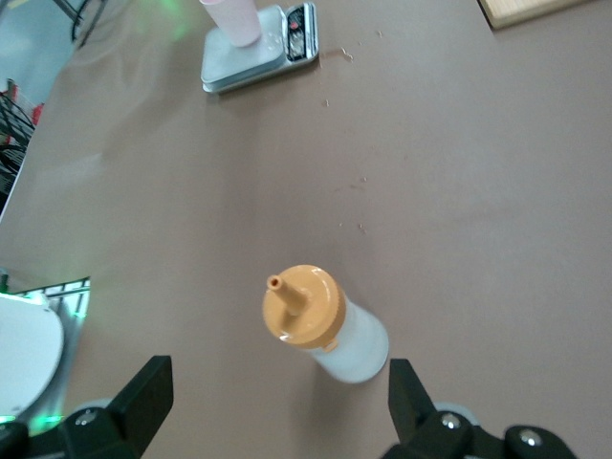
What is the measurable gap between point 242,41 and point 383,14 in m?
0.23

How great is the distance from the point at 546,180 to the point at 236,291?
360mm

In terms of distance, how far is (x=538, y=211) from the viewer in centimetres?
36.7

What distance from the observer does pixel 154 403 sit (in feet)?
0.43

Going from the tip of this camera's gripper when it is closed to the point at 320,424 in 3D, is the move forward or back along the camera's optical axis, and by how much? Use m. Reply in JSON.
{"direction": "forward", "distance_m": 0.184}

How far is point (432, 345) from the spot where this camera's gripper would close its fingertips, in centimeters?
22.7

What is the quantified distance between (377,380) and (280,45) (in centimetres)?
49.8

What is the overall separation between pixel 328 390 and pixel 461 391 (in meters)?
0.12

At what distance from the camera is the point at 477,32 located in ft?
1.63

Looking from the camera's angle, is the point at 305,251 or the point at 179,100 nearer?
the point at 305,251

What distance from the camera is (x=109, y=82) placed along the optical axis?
0.77 metres

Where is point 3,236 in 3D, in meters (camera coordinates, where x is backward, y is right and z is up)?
(-0.660, -0.549, -0.010)

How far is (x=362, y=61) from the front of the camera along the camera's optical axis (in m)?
0.55

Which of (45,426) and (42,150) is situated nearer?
(45,426)

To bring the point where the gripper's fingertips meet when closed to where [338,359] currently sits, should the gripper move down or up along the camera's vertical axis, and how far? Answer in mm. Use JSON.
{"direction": "down", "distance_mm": 35}

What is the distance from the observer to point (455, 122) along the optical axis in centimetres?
44.6

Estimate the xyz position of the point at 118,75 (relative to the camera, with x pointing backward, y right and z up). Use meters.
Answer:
(-0.776, -0.402, 0.330)

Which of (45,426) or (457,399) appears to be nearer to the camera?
(457,399)

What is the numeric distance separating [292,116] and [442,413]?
495mm

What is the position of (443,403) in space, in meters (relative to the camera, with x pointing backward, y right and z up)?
(-0.323, 0.118, -0.151)

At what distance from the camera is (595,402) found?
0.29 m

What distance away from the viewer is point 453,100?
0.46m

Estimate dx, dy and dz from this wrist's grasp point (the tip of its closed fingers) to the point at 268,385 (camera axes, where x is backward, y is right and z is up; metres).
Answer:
(-0.217, -0.031, -0.100)

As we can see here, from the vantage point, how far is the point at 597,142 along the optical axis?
0.38 m

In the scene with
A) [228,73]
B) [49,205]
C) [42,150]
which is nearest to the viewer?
[228,73]

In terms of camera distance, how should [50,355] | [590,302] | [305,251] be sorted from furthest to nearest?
[50,355] → [305,251] → [590,302]

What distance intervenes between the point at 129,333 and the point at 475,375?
403 millimetres
